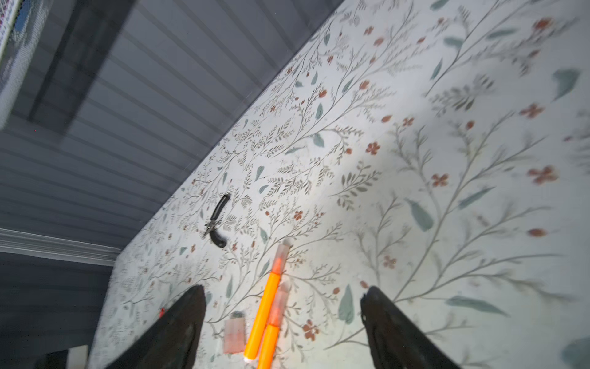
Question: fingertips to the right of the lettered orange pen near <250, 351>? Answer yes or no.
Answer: Yes.

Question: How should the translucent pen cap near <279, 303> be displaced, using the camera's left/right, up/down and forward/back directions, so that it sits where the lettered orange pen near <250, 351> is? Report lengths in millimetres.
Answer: 34 millimetres to the left, 50 millimetres down, 9 millimetres back.

